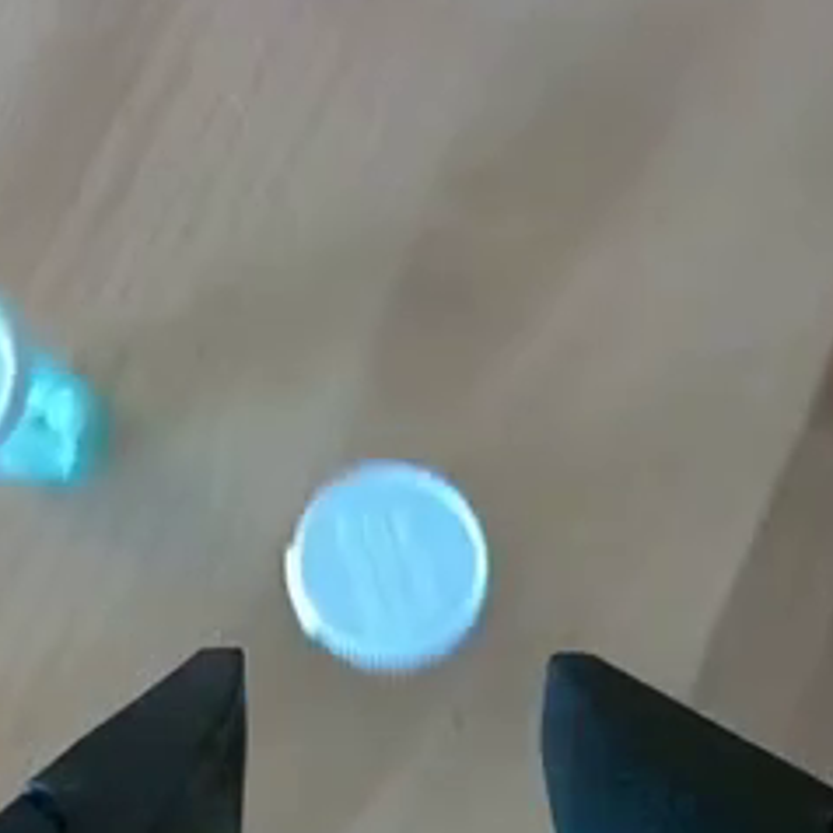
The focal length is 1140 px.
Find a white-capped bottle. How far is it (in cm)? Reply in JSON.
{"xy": [390, 565], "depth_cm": 15.1}
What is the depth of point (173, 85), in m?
0.22
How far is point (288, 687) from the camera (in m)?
0.21
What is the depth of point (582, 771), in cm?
9.3
